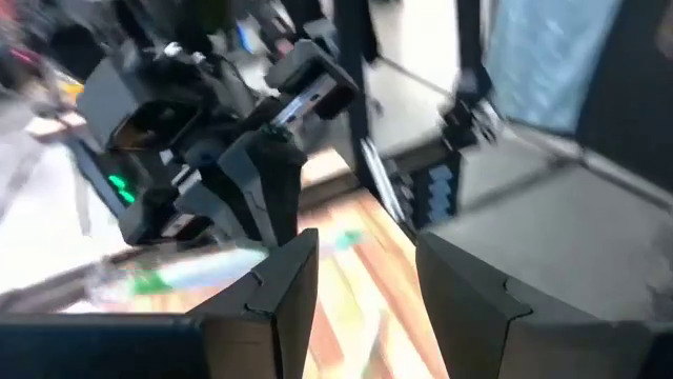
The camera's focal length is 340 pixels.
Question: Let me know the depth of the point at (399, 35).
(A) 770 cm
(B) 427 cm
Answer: (B) 427 cm

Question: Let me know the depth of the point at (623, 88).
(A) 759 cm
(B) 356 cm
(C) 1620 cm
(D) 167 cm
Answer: (D) 167 cm

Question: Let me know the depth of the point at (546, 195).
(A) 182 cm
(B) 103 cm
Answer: (A) 182 cm

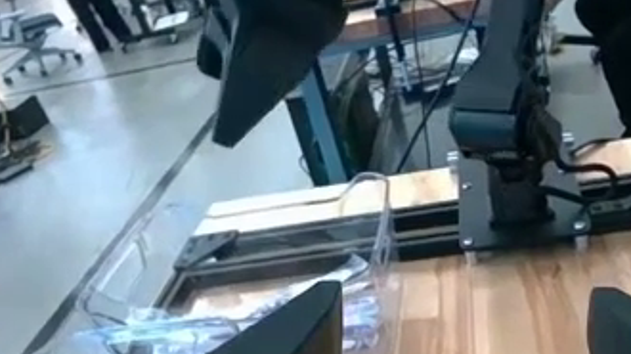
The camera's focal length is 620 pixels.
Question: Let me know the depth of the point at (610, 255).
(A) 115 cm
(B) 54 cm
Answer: (B) 54 cm

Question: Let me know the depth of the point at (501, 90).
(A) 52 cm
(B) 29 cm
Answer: (A) 52 cm

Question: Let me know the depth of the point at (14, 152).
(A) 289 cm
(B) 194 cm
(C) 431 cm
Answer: (C) 431 cm

